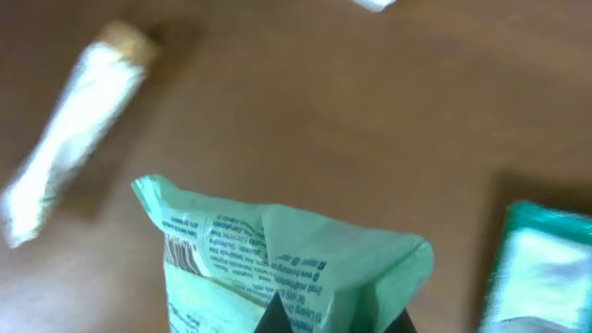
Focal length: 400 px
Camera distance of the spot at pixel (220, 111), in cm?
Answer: Seen from the camera, the spot at pixel (220, 111) lies at a depth of 39.3 cm.
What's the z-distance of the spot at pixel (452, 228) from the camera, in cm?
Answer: In this image, the depth of the spot at pixel (452, 228) is roughly 33.7 cm.
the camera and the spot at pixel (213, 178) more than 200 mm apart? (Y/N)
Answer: Y
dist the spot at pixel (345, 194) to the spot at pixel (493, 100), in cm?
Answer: The spot at pixel (493, 100) lies at a distance from the spot at pixel (345, 194) of about 15.6 cm.
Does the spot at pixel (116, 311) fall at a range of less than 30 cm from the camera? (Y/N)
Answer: N
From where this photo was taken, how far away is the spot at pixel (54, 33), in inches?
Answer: The spot at pixel (54, 33) appears at a camera distance of 17.3 in.
